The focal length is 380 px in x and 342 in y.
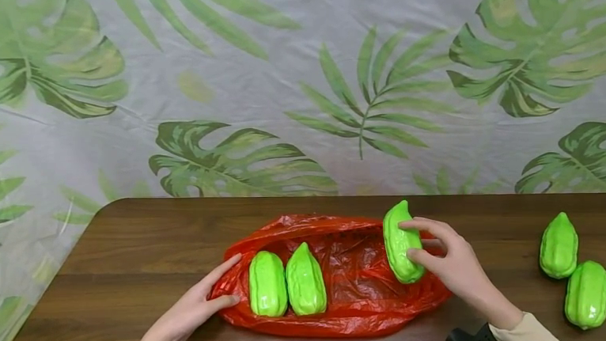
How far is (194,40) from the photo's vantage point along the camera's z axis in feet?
1.624

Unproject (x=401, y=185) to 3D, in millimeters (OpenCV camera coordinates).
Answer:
(176, 29, 669)

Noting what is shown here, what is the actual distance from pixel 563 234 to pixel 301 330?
417 millimetres

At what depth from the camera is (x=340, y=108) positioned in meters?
0.536

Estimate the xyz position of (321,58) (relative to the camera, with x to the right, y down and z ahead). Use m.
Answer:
(0.025, -0.151, 0.483)

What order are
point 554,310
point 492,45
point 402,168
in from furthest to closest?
point 402,168, point 554,310, point 492,45

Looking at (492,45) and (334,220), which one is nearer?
(492,45)

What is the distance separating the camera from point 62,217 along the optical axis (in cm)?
67.2

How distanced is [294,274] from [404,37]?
0.369 m

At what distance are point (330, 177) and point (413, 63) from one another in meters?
0.264

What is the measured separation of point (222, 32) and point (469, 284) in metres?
0.421

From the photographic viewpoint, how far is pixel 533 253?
538mm

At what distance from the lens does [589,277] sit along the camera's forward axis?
45.8 centimetres

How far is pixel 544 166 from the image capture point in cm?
59.0

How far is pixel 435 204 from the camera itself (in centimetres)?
71.7

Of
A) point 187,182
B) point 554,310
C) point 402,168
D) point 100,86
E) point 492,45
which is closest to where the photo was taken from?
point 492,45

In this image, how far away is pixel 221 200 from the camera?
28.79 inches

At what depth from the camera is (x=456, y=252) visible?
15.94 inches

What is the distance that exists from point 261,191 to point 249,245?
0.154m

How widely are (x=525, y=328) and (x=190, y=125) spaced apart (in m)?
0.526

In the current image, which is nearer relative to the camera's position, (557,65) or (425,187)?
(557,65)

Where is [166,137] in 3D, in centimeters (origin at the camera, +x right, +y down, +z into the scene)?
(-19.9, -5.3, 63.1)

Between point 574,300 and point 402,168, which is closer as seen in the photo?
point 574,300
